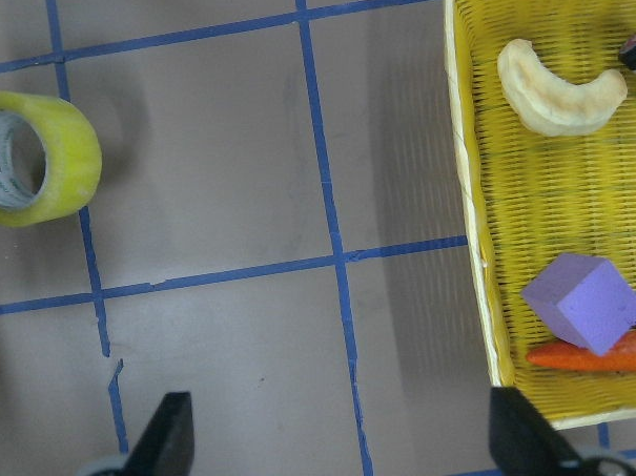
Estimate the distance from the camera to the basket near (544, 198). 18.3 in.
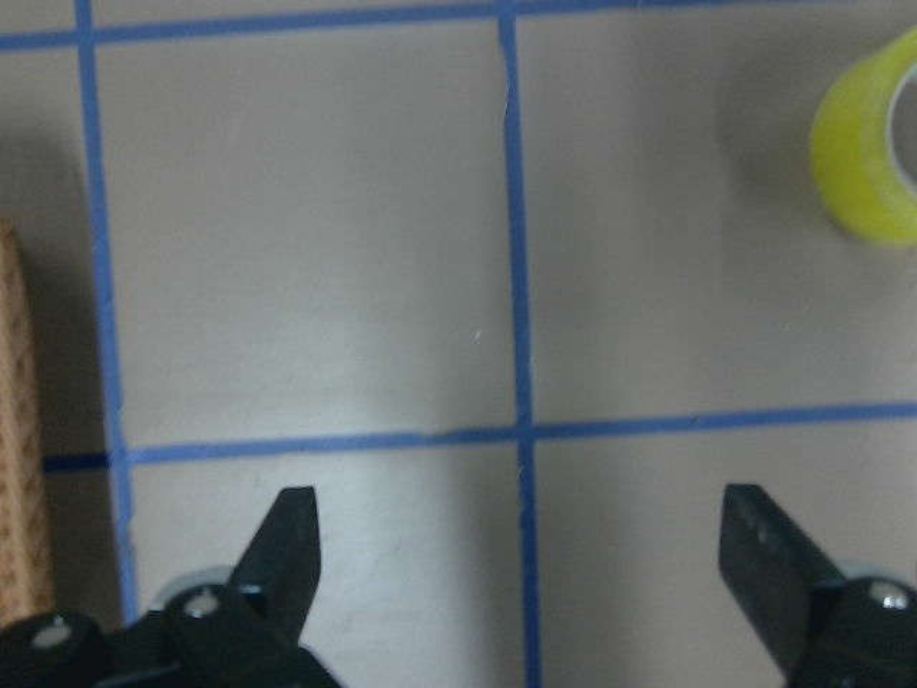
Estimate the distance from the camera to the tape. 13.6 in.
